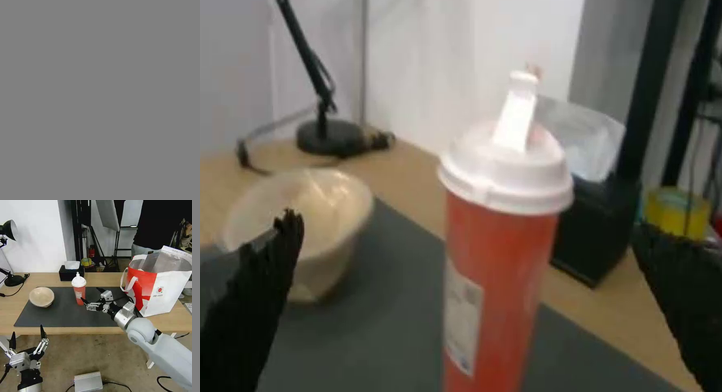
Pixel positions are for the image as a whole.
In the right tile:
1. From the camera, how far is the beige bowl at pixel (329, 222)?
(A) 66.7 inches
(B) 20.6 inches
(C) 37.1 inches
(B) 20.6 inches
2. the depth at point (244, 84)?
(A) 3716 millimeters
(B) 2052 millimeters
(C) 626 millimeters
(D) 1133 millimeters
(D) 1133 millimeters
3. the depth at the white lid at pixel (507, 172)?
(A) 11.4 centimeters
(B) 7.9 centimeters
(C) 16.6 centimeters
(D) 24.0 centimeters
(D) 24.0 centimeters
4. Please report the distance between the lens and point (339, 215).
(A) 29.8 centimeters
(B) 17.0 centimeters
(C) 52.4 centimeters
(C) 52.4 centimeters
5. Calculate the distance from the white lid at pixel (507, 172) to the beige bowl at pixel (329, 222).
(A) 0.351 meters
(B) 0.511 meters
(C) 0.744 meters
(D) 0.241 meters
(A) 0.351 meters
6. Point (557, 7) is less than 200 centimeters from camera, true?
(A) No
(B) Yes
(B) Yes
